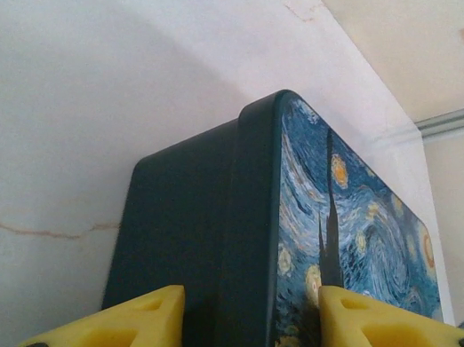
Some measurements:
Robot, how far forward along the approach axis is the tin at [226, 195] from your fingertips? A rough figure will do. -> Estimated 2 cm.
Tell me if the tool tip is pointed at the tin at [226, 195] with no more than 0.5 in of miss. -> No.
